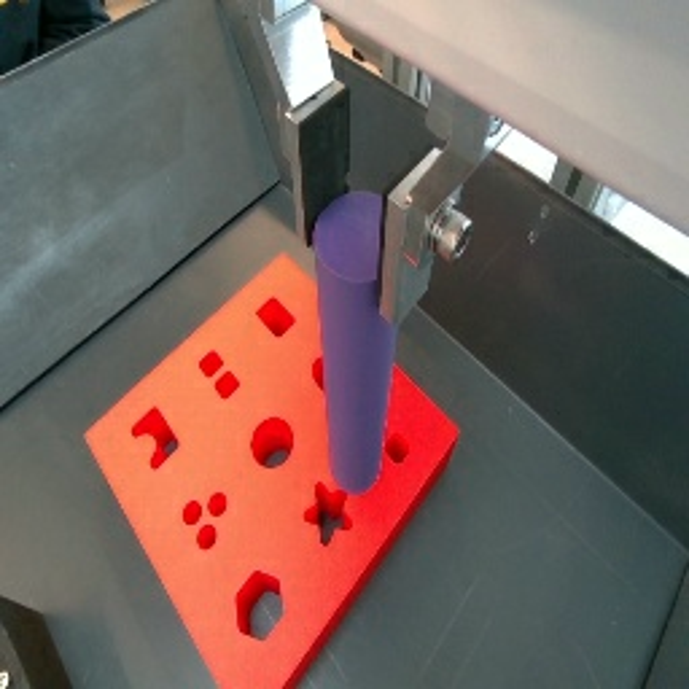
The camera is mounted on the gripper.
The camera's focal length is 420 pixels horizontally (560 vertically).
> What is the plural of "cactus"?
The plural of "cactus" is "cacti" or "cactuses".
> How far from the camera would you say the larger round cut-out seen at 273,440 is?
The camera is 37.4 cm from the larger round cut-out seen at 273,440.
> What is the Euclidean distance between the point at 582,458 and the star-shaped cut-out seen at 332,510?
~23.8 cm
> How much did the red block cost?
Can't tell from the photo.
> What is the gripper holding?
It is holding a purple cylinder.
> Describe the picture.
A metal gripper holds a purple cylinder over a red block with variously shaped holes, on a dark grey surface with raised sides.
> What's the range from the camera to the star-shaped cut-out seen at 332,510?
Estimated at 34.7 cm.
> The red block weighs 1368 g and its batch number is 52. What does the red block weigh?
The red block weighs 1368 g.
